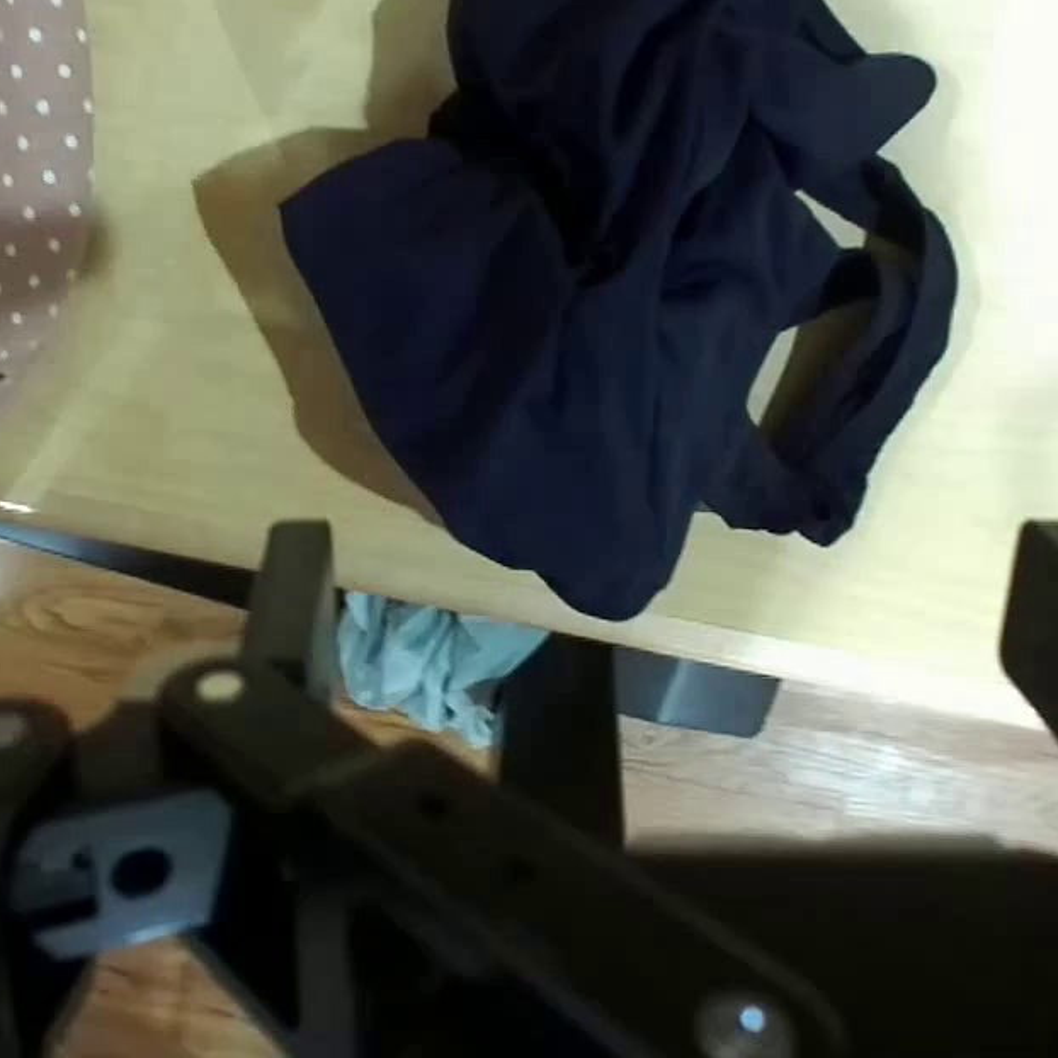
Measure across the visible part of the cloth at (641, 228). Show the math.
True span ≈ 21.6 cm
Edge pixels: (431, 124), (929, 371)
Span in pixels = sqrt((929 - 431)^2 + (371 - 124)^2) = 556 px
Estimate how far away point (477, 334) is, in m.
0.40
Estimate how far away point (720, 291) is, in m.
0.40
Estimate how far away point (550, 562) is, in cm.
43.5
